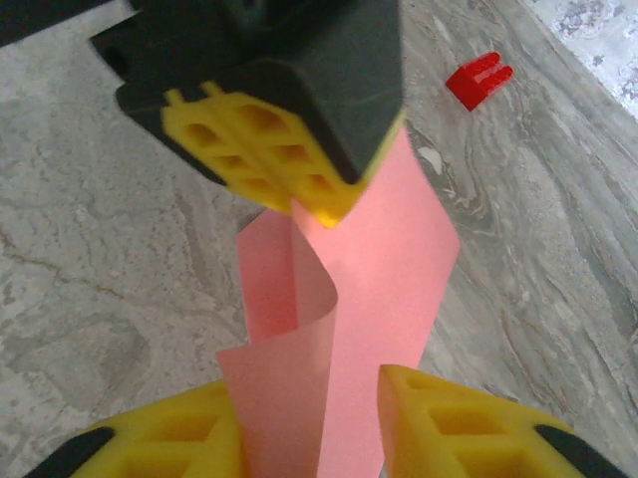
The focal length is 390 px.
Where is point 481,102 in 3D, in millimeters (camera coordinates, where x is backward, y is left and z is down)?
(-310, -130, -110)

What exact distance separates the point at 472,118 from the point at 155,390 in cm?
29.3

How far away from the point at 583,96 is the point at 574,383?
38.8 cm

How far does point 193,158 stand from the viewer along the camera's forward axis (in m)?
0.102

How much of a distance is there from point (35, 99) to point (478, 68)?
0.295 metres

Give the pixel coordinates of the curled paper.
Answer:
(379, 289)

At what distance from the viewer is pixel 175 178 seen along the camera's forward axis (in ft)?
0.547

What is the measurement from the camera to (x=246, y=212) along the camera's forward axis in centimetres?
17.5

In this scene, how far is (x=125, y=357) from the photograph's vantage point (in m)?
0.129

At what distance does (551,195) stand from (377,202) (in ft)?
0.656

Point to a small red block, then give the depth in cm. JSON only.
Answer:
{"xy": [478, 80], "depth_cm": 30.4}

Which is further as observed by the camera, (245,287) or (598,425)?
(598,425)

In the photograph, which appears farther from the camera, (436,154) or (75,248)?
(436,154)

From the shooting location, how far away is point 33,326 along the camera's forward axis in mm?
121

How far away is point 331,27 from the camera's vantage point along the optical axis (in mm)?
73

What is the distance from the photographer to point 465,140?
28.9 cm

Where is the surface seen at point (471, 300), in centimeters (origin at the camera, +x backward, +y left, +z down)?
(-21.5, -8.3, 3.4)

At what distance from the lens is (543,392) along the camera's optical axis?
0.682ft

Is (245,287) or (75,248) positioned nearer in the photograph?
(75,248)
